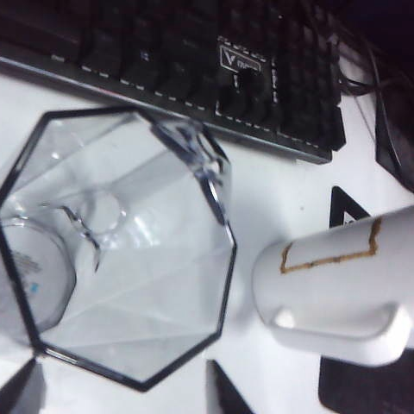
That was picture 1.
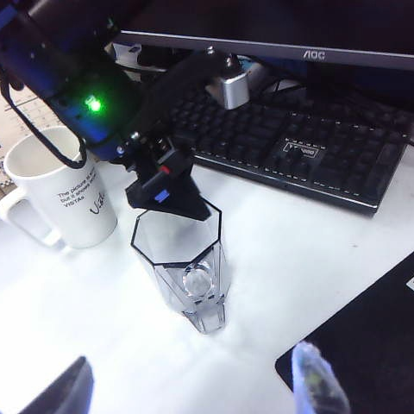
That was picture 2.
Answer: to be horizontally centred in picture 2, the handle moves right.
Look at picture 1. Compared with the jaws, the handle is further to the right in the image.
